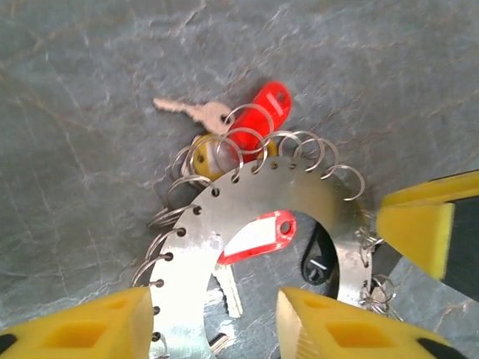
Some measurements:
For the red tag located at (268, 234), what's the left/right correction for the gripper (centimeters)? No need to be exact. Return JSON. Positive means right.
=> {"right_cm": 3}
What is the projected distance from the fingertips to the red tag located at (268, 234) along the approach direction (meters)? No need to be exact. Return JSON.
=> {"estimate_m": 0.07}
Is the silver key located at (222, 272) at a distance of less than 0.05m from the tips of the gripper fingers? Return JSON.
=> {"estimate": false}
